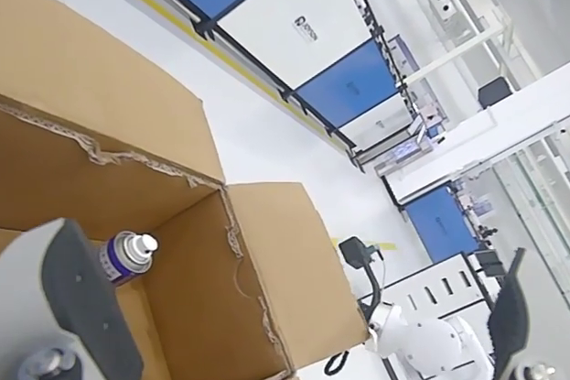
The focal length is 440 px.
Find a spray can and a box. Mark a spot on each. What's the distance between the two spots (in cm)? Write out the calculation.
Spray can: pixel (127, 256), depth ≈ 41.3 cm
Box: pixel (37, 119), depth ≈ 30.7 cm
Difference across the image ≈ 10.7 cm
Depth difference = 41.3 - 30.7 = 10.6 cm
Total distance = sqrt(difference across the image^2 + depth difference^2) = sqrt(10.7^2 + 10.6^2) = 15.1 cm
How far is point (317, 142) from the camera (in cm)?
463.9
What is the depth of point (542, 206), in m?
6.67
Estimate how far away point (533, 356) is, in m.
0.09
